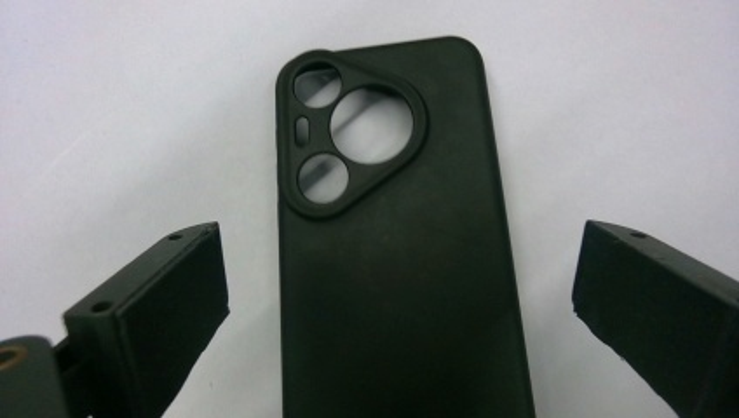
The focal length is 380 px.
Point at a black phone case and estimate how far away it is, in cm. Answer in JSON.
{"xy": [393, 242], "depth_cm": 12.9}
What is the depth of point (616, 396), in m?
0.12
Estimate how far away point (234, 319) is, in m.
0.14
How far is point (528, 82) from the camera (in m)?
0.14
